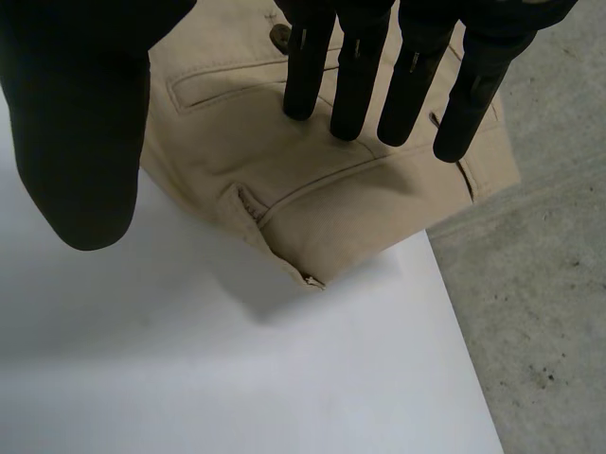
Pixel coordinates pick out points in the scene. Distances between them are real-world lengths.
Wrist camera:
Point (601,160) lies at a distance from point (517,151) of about nine centimetres.
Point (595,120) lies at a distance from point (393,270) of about thirty-two centimetres.
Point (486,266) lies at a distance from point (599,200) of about fifteen centimetres.
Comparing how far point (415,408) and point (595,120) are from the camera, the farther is point (595,120).
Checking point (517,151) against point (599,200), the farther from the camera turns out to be point (517,151).
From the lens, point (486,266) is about forty-nine centimetres away.
